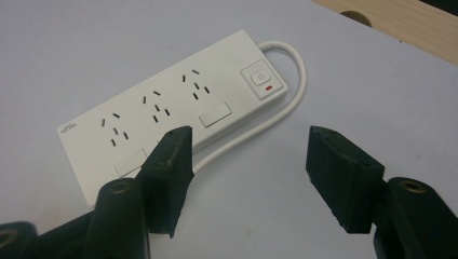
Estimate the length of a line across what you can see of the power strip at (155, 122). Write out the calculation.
Actual size ≈ 21.0 cm
Endpoints: (72, 167), (269, 63)
Size in pixels = √((269 − 72)² + (167 − 63)²) = 223 px
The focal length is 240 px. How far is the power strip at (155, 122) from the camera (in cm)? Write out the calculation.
Distance = focal length × actual size ÷ size in pixels = 240 × 21.0 ÷ 223 = 22.6 cm
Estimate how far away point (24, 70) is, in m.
0.272
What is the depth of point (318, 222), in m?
0.216
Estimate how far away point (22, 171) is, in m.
0.238
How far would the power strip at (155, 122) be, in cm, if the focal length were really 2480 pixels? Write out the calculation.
Distance = focal length × actual size ÷ size in pixels = 2480 × 21.0 ÷ 223 = 233.5 cm
